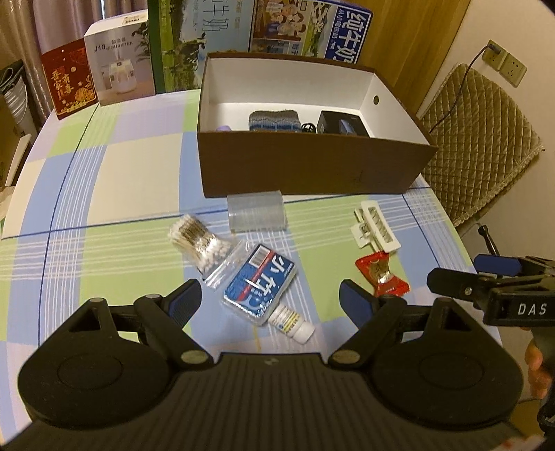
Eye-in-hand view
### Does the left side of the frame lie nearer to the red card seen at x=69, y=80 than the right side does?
yes

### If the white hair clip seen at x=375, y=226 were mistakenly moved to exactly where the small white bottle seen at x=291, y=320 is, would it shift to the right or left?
left

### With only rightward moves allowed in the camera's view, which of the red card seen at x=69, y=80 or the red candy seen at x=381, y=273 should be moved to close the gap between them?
the red card

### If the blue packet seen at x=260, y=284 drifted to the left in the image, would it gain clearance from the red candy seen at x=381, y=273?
yes

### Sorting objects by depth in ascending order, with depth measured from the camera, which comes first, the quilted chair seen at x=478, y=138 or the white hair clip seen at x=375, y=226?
the white hair clip

